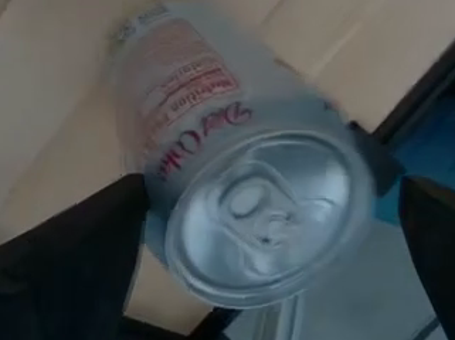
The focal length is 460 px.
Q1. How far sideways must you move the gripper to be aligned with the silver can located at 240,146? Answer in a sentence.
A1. My estimate is 1.0 centimeters left.

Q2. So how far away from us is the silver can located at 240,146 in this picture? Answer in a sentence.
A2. Its depth is about 10.5 centimeters.

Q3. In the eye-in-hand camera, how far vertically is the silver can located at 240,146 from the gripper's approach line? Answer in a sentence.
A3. Moving 1.3 centimeters up aligns it.

